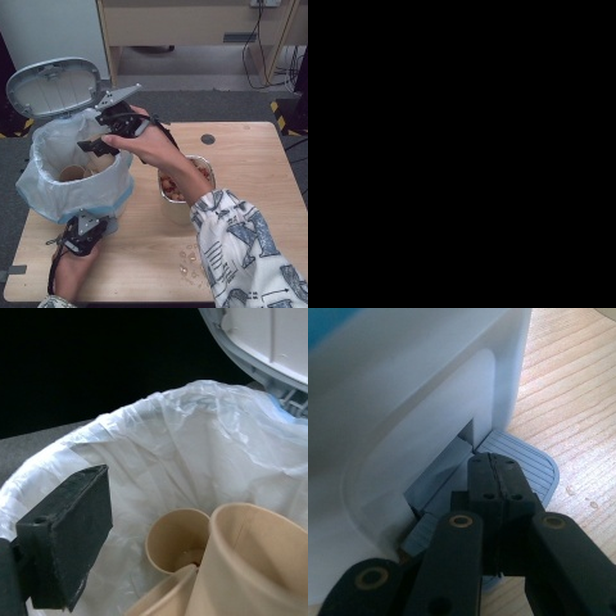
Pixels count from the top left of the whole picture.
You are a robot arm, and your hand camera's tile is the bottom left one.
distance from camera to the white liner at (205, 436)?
24.1 centimetres

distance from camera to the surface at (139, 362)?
106.1 centimetres

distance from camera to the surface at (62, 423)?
130.2 centimetres

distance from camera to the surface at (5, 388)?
117.3 centimetres

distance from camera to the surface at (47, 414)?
126.4 centimetres

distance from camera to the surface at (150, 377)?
110.7 centimetres

